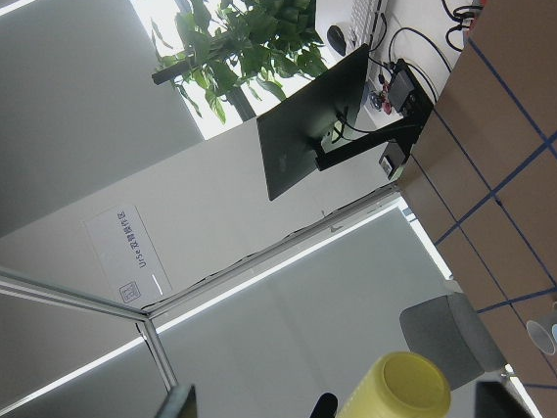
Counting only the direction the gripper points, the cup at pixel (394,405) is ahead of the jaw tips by 17 cm.
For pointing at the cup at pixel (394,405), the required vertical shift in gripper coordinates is down.
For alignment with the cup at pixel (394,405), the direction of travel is right.
